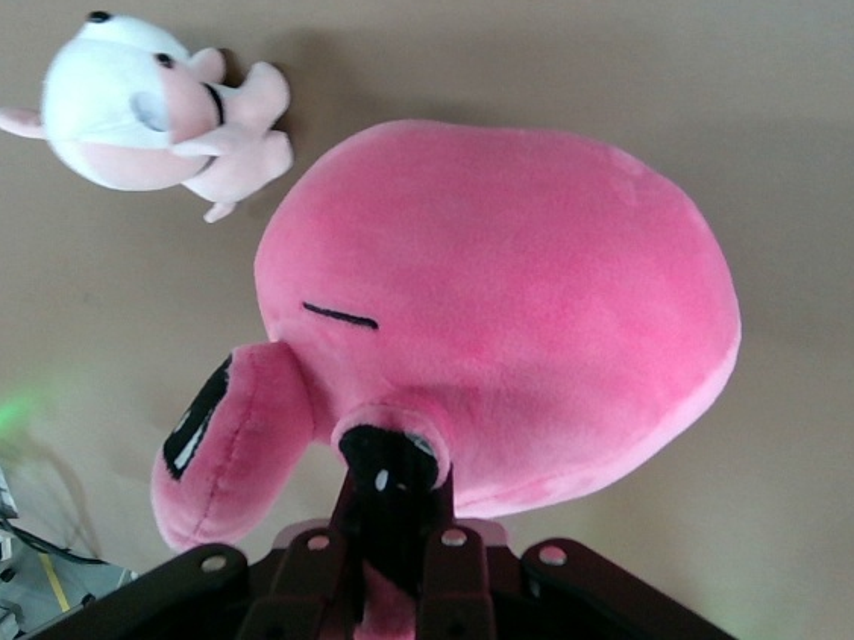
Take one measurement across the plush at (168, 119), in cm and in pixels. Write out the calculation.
True span ~ 18.4 cm
Endpoints: (45, 77), (291, 161)
Span in pixels = sqrt((291 - 45)**2 + (161 - 77)**2) = 260 px
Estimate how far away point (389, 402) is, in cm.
15.2
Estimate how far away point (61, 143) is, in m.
0.37
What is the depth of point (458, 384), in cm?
15.9
